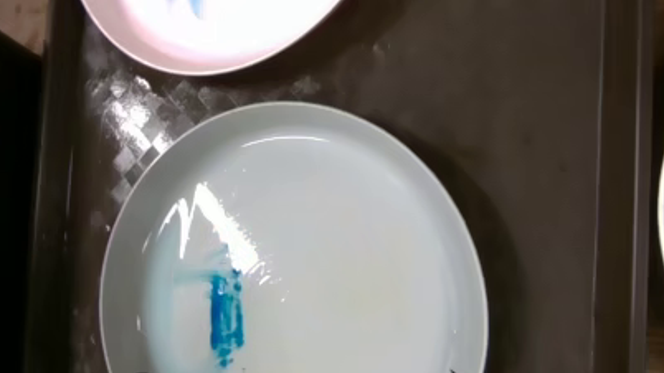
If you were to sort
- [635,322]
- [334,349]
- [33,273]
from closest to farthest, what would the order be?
[635,322]
[334,349]
[33,273]

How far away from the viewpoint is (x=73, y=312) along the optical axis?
294mm

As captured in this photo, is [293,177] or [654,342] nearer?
[654,342]

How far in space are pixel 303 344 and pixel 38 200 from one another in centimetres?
16.9

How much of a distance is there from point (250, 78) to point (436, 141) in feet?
0.330

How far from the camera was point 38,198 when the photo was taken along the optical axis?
0.288 m

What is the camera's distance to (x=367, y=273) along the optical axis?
240 millimetres

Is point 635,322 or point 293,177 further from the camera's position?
point 293,177

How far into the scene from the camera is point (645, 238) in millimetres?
205

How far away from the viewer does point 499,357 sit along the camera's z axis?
221mm

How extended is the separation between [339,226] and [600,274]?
0.108 meters

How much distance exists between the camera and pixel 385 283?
23.7cm

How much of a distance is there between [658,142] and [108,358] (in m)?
0.268

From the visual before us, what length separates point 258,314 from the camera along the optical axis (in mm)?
255

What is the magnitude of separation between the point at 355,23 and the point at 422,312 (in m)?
0.137

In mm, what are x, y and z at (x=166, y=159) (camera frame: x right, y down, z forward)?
(-83, -13, 263)

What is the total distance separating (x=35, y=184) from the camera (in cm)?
28.9

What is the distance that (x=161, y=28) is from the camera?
0.949ft

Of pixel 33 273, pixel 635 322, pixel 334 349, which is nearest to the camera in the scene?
pixel 635 322

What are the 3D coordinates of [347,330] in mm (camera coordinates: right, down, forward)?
(7, 65, 241)

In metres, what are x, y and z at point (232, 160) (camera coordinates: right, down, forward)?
(-0.050, -0.013, 0.266)

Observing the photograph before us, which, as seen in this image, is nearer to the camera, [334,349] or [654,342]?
[654,342]

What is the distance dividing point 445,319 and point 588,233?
0.066 meters
